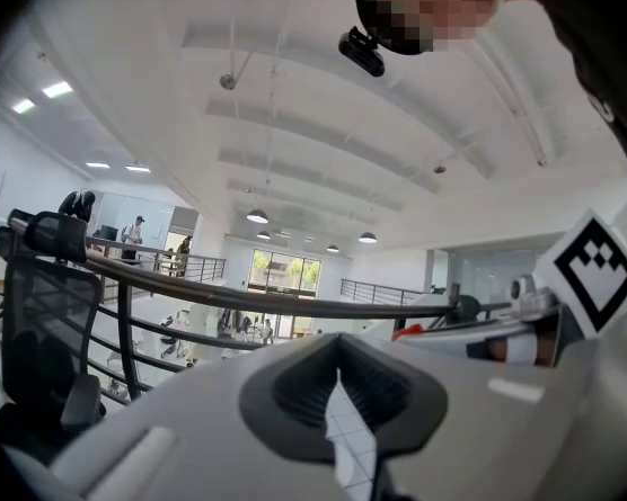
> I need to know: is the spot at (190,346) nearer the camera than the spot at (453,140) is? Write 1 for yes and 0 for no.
0
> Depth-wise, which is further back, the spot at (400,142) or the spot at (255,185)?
spot at (255,185)
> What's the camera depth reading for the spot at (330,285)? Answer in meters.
6.81
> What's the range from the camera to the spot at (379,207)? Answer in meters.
5.12
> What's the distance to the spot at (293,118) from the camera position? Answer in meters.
2.72
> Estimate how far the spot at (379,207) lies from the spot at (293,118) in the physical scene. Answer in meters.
3.65
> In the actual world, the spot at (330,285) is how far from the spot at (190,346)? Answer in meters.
5.36
